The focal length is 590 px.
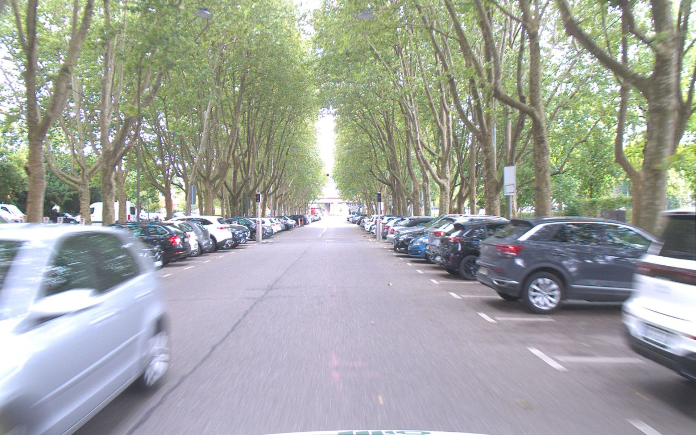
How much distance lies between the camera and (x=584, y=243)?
31.2ft

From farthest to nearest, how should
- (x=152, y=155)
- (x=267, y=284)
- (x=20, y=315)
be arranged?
(x=152, y=155) → (x=267, y=284) → (x=20, y=315)

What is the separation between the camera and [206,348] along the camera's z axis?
6.81m

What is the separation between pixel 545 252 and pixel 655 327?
451 cm

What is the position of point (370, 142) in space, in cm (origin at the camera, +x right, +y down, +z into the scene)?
(227, -931, 7968)

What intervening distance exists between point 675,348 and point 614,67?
38.2 feet

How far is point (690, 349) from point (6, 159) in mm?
72498

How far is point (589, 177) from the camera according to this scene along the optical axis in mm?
46864

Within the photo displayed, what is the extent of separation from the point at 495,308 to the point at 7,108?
4238 centimetres

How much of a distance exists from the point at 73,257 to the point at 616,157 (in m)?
28.9

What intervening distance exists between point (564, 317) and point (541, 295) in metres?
0.58

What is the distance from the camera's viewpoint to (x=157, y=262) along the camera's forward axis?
5575 millimetres

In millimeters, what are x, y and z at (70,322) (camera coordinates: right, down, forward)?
(-1709, 624, 3532)

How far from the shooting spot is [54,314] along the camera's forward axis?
3.44 metres

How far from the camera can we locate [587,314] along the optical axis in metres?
9.37

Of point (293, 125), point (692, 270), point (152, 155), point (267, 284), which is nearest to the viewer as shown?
point (692, 270)

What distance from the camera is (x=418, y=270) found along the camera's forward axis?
54.5 feet

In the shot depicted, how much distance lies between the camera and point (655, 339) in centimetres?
499

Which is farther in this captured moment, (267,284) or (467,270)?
(467,270)

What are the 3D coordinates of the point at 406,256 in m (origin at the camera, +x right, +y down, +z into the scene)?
(2.01, 1.54, 22.26)

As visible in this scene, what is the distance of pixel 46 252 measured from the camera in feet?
18.2

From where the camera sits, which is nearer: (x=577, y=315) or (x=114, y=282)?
(x=114, y=282)

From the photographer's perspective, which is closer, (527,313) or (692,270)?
(692,270)
